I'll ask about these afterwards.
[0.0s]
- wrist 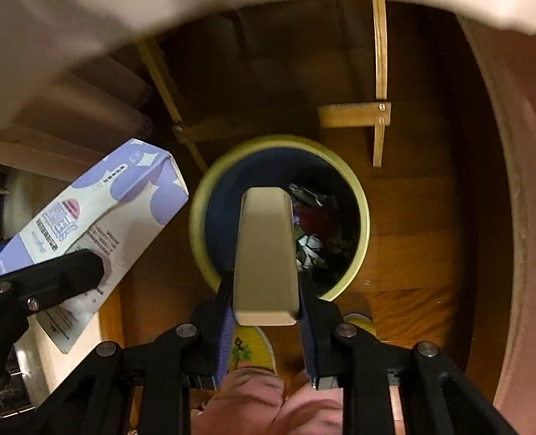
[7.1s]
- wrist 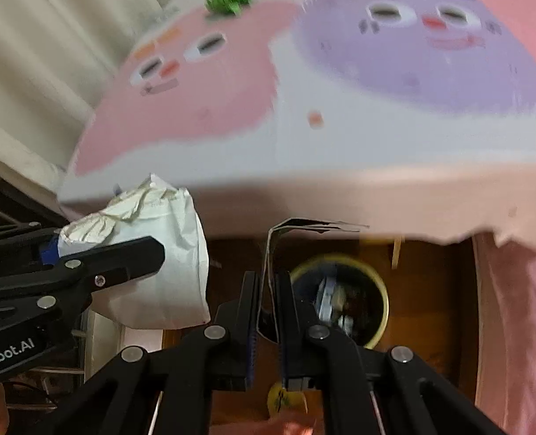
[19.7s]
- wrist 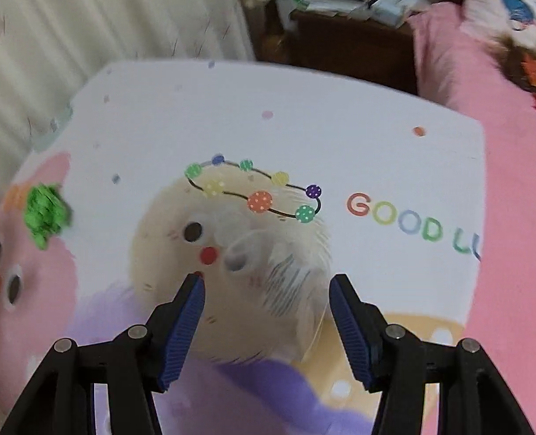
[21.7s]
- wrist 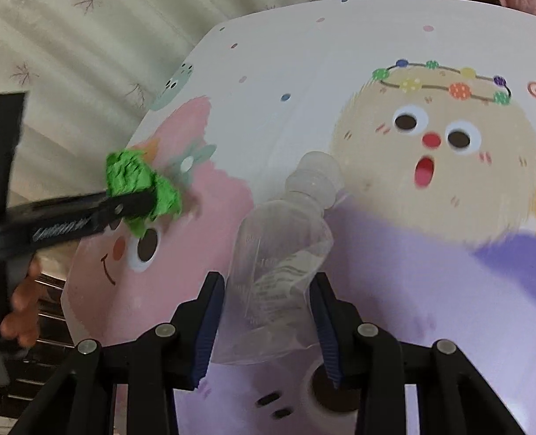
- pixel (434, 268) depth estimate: 5.6 inches
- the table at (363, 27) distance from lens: 9.8 inches
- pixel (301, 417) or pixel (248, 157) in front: pixel (301, 417)
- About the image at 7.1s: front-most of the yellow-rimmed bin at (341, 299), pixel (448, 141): pixel (448, 141)
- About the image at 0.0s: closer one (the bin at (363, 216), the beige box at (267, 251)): the beige box
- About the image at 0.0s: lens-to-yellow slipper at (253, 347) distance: 21.3 inches
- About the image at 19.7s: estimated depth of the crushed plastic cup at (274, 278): 7.8 inches
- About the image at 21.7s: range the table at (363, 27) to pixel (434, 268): 11.0 inches
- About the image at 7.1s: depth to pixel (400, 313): 26.6 inches
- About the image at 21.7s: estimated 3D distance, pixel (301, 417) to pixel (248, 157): 9.0 inches
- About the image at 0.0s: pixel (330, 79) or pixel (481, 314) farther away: pixel (330, 79)
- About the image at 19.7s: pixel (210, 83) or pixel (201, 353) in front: pixel (201, 353)
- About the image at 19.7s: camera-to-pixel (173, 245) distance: 8.9 inches
